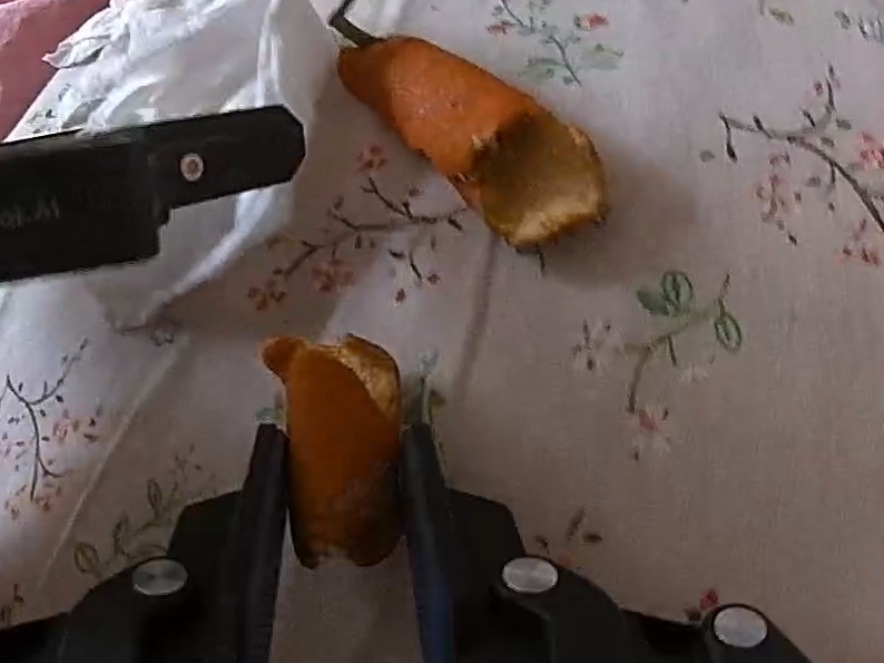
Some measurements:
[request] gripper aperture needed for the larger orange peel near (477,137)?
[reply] approximately 2.7 cm
